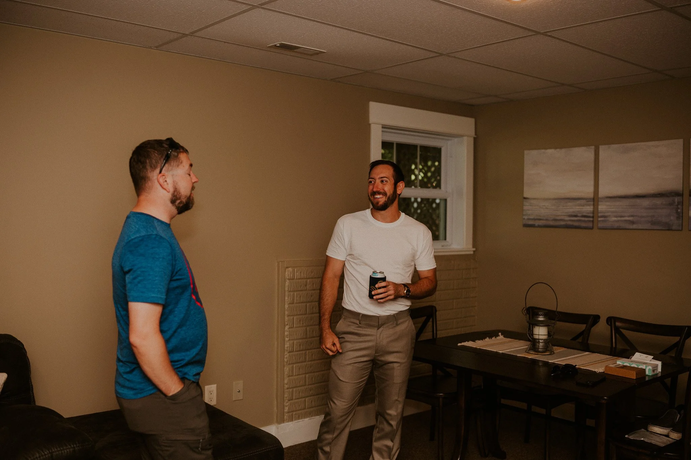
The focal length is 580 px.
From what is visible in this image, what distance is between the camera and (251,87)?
3766mm

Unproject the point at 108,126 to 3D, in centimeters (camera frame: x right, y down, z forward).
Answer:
(-131, -57, 322)

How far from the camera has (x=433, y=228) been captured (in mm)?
5047

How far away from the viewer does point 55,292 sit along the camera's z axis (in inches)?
120

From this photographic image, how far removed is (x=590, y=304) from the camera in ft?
14.3

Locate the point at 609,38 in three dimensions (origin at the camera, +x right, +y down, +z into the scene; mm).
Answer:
(1358, -987, 3008)

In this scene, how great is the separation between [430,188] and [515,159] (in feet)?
2.42

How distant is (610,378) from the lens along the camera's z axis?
2.87 m

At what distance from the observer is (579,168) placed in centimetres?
439

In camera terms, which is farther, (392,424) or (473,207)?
(473,207)

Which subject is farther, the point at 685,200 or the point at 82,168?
the point at 685,200

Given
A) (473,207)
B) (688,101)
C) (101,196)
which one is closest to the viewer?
(101,196)

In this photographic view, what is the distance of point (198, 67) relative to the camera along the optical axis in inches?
139

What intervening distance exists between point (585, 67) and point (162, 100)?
258 centimetres

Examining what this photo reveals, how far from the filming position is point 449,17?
2.72 meters

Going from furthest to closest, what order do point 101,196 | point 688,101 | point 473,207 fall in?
point 473,207 → point 688,101 → point 101,196

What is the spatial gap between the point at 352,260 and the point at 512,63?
5.16ft

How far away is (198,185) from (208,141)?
28 cm

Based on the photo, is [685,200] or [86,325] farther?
[685,200]

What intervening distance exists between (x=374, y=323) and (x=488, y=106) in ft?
8.83

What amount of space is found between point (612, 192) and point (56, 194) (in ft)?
11.9

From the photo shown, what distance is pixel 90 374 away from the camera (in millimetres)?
3164

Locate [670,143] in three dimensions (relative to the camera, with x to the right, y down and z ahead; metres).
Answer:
(2.19, -0.59, 3.94)
